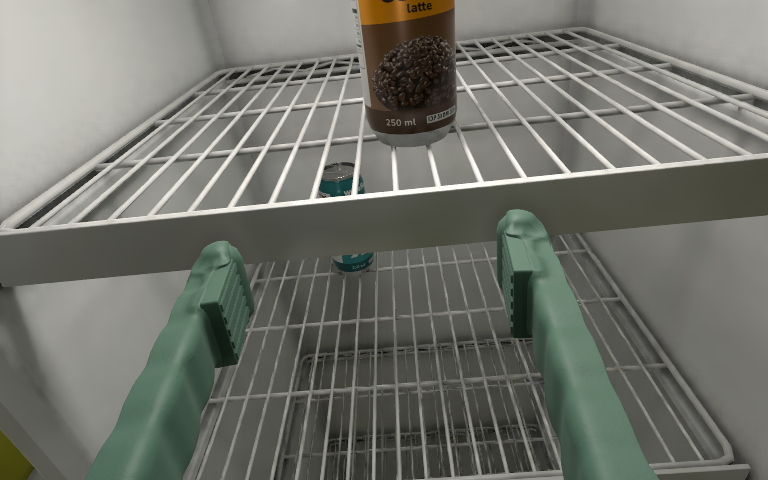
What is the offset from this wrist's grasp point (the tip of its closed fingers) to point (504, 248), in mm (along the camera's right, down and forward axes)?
(46, -7, -22)

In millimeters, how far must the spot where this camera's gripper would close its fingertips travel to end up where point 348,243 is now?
43

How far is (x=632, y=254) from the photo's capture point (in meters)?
0.462

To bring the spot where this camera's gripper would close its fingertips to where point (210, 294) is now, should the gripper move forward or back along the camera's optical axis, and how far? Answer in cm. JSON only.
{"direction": "back", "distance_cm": 3.3}

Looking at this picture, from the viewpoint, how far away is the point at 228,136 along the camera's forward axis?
557 millimetres

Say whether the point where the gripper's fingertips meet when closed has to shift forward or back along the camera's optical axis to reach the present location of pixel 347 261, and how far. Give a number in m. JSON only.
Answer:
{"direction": "forward", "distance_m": 0.370}

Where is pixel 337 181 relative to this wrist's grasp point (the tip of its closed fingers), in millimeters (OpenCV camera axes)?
(-46, -74, 319)

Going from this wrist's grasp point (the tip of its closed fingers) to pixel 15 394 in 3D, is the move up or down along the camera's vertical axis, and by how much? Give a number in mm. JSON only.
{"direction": "down", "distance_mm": 75}

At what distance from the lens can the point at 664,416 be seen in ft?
1.411

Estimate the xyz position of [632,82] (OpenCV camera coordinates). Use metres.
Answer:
(0.235, -0.149, 0.429)

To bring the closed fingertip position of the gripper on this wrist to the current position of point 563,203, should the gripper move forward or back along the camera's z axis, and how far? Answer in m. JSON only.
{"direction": "forward", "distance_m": 0.029}

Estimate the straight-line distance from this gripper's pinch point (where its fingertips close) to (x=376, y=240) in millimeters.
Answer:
40

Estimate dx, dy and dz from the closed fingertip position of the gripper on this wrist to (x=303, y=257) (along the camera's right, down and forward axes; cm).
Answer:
(-3.4, -0.1, 4.4)

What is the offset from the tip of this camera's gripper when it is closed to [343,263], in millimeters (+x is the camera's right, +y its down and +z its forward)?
(-44, 19, 374)

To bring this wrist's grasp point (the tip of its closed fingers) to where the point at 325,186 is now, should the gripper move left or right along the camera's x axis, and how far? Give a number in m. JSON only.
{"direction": "left", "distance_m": 0.060}

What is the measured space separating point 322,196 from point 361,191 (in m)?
0.044

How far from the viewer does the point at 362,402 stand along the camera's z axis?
87.1 cm

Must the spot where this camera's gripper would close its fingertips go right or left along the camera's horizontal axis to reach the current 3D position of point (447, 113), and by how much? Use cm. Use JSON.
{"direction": "right", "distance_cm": 4.0}

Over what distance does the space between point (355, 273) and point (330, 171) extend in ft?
0.425
